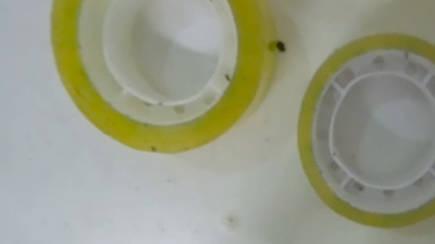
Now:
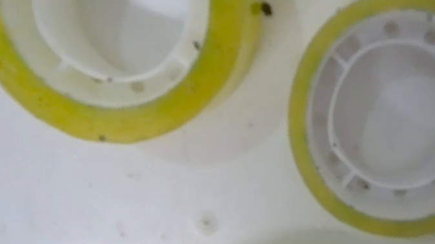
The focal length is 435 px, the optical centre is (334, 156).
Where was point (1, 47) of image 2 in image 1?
[80, 80]
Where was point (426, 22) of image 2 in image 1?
[405, 58]
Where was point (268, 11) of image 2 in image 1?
[281, 48]
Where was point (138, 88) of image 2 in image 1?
[180, 110]
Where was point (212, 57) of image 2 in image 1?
[239, 86]
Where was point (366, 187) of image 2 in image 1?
[360, 188]
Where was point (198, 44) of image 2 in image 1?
[228, 76]
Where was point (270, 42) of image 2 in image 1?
[283, 72]
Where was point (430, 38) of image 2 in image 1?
[409, 70]
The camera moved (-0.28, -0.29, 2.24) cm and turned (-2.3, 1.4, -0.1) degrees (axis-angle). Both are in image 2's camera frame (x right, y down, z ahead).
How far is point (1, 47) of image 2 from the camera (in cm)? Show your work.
In image 1: (80, 80)
Lens distortion: small, but non-square pixels can throw off triangulation
Depth ≈ 7.7 cm
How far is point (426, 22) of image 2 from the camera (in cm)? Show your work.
In image 1: (405, 58)
Lens distortion: small, but non-square pixels can throw off triangulation
Depth ≈ 8.1 cm
